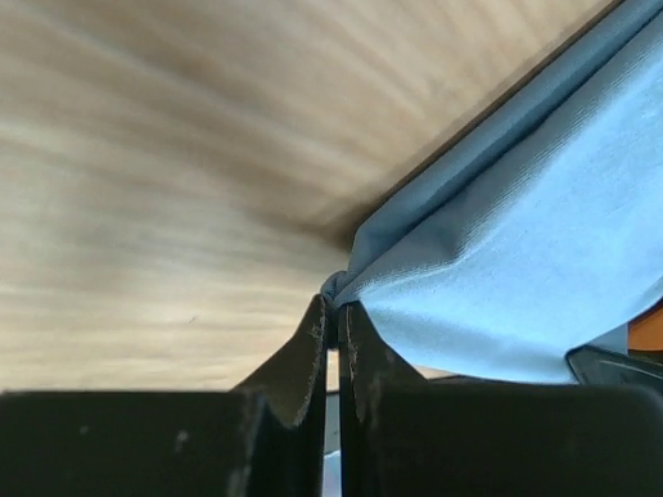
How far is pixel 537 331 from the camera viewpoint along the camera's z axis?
255mm

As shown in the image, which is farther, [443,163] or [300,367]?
[443,163]

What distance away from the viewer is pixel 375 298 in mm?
155

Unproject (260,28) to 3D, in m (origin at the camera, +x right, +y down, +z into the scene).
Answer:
(-0.012, -0.037, 0.085)

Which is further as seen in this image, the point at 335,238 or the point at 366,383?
the point at 335,238

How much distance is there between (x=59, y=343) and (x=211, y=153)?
0.07 meters

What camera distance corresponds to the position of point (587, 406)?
0.108ft

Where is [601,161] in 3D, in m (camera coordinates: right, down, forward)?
(0.093, -0.030, 0.169)

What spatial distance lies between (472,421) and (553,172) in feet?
0.45

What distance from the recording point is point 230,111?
0.319 ft

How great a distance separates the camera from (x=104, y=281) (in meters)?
0.12

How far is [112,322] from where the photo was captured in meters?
0.14

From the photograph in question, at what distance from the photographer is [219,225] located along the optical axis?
12.5 centimetres

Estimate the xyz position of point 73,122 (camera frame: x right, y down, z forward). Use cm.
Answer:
(-4.3, -2.1, 8.5)

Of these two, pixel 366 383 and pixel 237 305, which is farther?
pixel 237 305

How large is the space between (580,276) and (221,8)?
0.21 meters

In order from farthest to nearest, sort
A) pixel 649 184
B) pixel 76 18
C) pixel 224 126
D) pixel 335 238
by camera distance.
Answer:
pixel 649 184 > pixel 335 238 > pixel 224 126 > pixel 76 18

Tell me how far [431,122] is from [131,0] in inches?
3.00

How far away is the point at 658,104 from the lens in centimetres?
15.7

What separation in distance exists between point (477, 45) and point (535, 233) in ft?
0.31

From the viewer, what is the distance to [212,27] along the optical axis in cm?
8.2

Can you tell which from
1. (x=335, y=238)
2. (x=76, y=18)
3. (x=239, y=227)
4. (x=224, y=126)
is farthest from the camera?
(x=335, y=238)
